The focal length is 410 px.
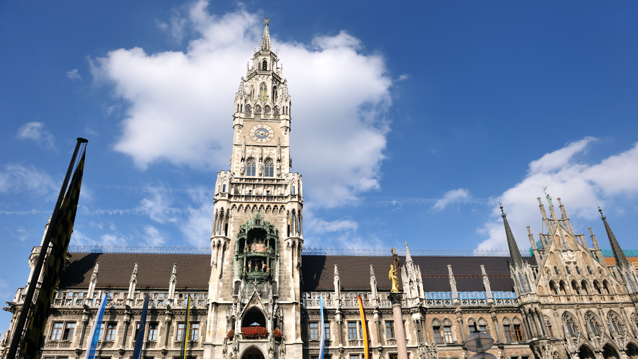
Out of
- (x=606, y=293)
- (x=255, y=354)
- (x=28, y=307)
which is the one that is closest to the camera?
(x=28, y=307)

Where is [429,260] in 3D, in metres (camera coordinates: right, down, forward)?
(13.13, 9.63, 49.22)

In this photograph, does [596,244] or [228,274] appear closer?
[228,274]

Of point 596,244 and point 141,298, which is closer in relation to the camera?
point 141,298

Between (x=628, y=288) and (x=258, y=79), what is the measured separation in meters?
48.1

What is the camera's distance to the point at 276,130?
48.5 meters

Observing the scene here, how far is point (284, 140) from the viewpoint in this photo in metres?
47.7

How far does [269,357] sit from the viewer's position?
110 ft

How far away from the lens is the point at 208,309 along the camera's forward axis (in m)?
37.0

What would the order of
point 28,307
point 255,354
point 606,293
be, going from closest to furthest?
point 28,307 → point 255,354 → point 606,293

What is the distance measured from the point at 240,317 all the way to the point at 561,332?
30794 millimetres

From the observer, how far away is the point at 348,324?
39.7m

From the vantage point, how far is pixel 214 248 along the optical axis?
3931 cm

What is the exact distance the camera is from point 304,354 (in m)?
37.3

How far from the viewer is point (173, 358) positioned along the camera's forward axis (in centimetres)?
3644

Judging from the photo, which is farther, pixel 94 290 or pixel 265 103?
pixel 265 103

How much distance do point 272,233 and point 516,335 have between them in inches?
1035

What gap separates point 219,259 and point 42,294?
26.2 m

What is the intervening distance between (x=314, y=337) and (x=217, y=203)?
1593cm

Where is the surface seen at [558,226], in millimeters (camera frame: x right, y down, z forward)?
(26779, 5284, 46312)

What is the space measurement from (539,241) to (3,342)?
5707cm

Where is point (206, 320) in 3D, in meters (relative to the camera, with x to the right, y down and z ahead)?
(-10.39, 12.94, 38.09)

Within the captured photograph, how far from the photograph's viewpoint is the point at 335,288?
40.6m
